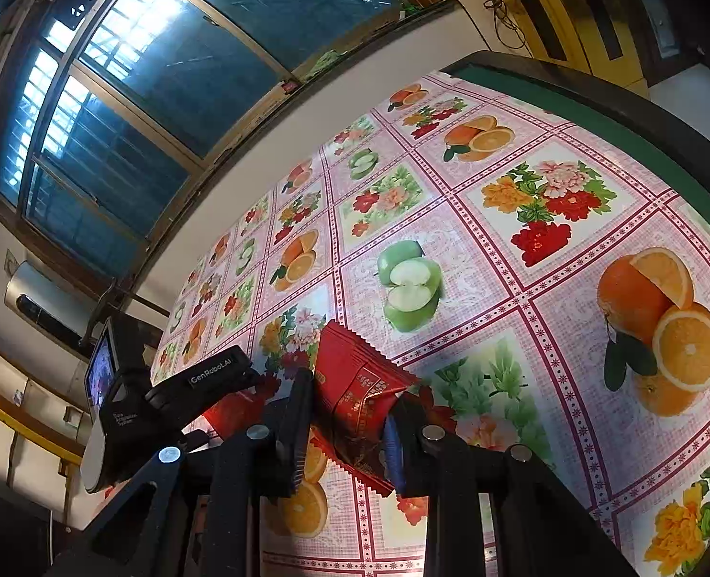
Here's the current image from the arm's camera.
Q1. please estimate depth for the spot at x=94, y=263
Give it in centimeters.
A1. 154.9 centimeters

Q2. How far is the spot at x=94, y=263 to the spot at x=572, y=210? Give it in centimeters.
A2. 252.1 centimeters

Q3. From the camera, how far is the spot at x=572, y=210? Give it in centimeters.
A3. 15.1 centimeters

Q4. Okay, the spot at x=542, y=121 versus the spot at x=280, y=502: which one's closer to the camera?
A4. the spot at x=280, y=502

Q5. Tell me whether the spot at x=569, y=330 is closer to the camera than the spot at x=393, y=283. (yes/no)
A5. yes

